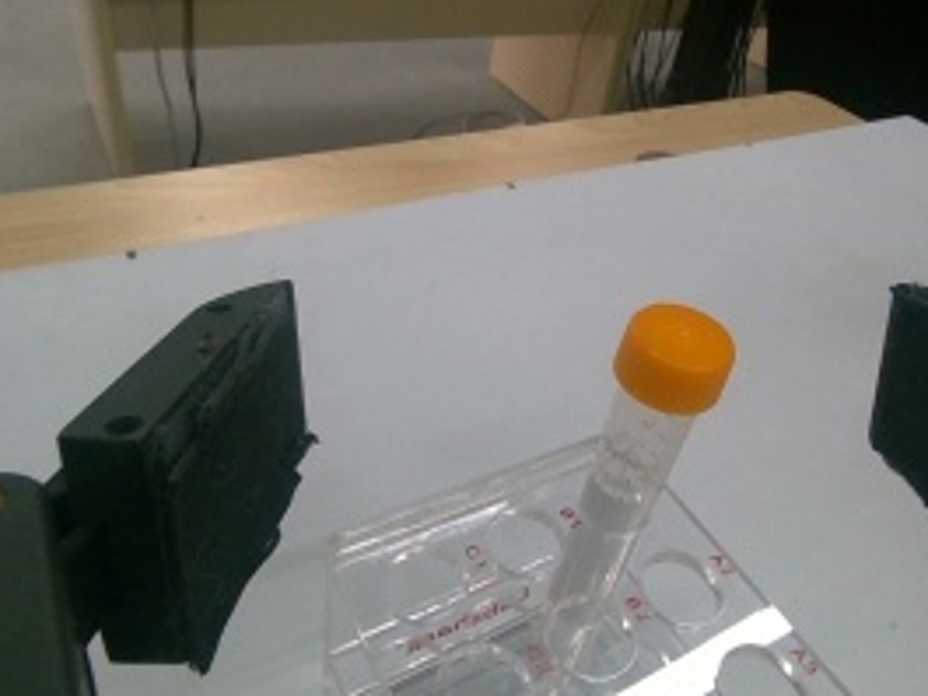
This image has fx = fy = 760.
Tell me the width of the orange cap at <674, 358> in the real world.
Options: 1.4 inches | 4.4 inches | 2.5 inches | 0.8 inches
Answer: 0.8 inches
